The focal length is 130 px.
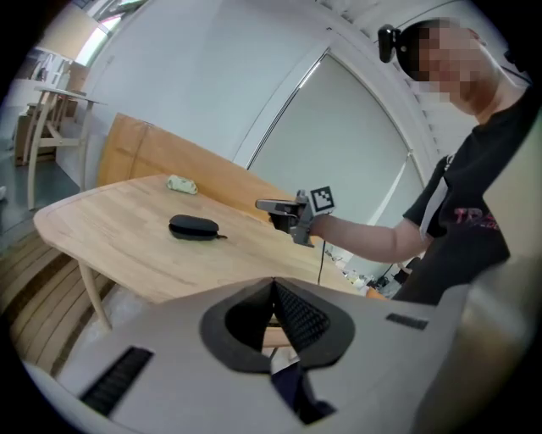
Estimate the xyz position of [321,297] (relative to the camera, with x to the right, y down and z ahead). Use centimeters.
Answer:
(3.1, 5.0, 6.8)

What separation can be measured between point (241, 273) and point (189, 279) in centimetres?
15.7

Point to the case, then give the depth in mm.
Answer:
[194,226], 347 mm

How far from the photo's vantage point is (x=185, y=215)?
0.362 meters

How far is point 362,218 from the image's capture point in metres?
1.324

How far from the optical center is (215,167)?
741mm

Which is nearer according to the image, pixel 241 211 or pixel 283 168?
pixel 241 211

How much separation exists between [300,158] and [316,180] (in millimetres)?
243

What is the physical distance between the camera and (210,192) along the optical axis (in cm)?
77.9

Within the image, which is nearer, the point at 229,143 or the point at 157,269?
the point at 157,269

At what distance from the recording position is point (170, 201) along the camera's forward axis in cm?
47.7

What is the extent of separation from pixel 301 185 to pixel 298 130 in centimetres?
46.1

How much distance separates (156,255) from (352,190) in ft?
4.934

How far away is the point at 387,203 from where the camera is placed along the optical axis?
1338 mm

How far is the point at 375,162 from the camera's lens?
3.613 ft

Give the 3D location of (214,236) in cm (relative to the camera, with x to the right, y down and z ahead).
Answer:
(-19.6, 6.9, 42.6)

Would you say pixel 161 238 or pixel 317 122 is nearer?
pixel 161 238

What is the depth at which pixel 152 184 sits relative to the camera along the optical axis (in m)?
0.492
